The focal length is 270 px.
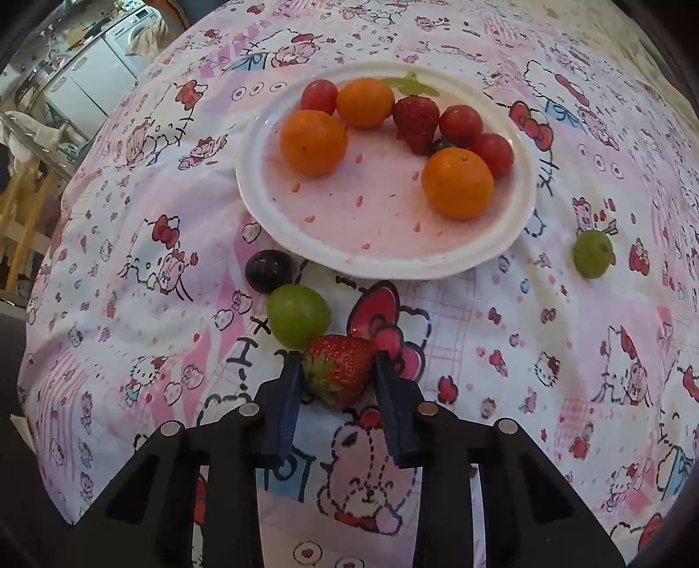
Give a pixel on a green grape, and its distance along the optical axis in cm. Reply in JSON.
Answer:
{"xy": [298, 318], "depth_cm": 12.3}

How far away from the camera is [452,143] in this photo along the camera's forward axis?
154mm

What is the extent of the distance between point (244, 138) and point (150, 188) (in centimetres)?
9.2

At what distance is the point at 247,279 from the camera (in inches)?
5.60

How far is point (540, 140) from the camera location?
14.2 centimetres

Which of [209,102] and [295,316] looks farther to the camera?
[209,102]

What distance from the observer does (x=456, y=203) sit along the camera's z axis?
132mm

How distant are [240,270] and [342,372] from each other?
0.294 feet

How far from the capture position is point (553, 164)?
0.455ft

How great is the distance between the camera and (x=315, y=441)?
10.6cm

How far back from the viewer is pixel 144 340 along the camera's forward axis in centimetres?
14.2

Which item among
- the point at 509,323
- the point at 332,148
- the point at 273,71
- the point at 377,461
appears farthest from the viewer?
the point at 273,71

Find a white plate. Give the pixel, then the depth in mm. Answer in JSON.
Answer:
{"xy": [371, 258], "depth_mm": 134}

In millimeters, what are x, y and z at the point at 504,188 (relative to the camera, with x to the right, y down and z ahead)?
(104, -63, 136)

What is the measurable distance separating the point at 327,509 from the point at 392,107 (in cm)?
24.1

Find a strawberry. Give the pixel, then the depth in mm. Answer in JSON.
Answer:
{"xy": [339, 369], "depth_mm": 106}

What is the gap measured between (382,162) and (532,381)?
0.543 ft

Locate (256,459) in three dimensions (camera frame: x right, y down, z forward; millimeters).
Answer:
(-24, 48, 64)

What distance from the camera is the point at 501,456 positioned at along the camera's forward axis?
54 millimetres

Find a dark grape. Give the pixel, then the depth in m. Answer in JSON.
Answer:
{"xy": [269, 273], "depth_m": 0.140}

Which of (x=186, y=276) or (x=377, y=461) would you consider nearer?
(x=377, y=461)
